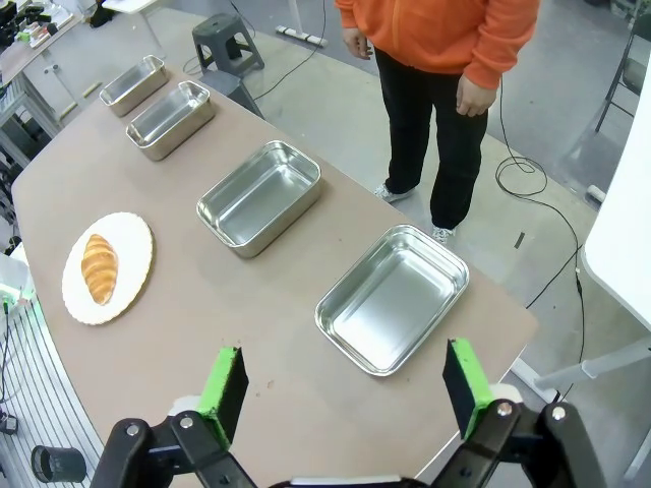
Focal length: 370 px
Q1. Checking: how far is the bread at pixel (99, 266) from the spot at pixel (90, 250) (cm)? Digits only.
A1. 4.6

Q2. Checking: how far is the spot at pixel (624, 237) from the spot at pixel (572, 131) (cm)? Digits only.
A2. 164.2

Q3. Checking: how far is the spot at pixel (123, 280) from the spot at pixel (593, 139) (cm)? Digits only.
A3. 227.5

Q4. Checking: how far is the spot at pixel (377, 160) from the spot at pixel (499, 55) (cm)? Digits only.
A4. 117.0

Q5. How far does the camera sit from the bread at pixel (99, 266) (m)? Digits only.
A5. 0.550

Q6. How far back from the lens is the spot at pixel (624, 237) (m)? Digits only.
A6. 0.478

